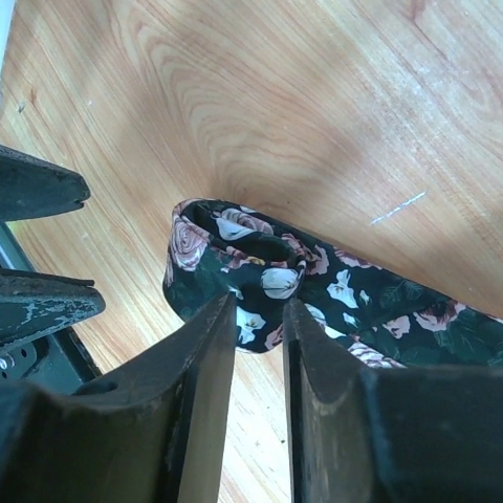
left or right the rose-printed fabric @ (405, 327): right
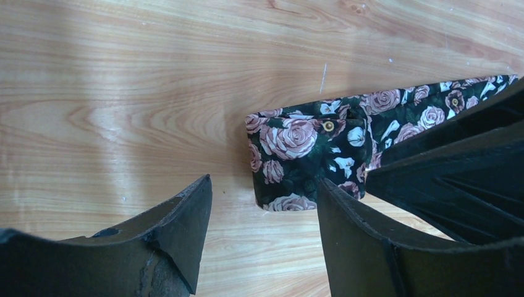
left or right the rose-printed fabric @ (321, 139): right
